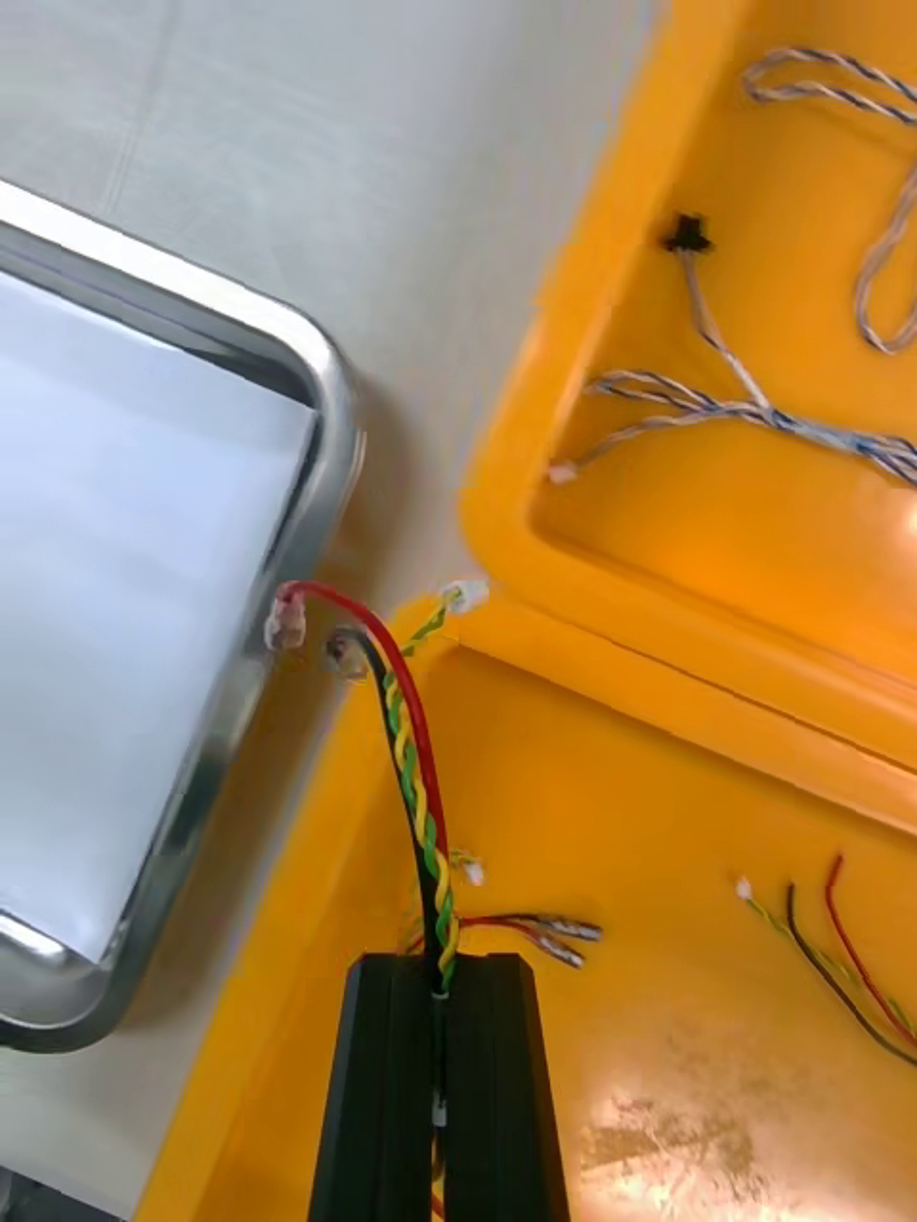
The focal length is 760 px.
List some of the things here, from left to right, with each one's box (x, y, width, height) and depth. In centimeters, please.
- metal tray: [0, 183, 363, 869], 25.6 cm
- white paper sheet: [0, 277, 311, 683], 25.2 cm
- yellow plastic bin: [138, 0, 779, 1222], 18.4 cm
- twisted gray wire cable: [548, 250, 369, 237], 23.1 cm
- twisted gray wire cable: [741, 48, 176, 307], 22.4 cm

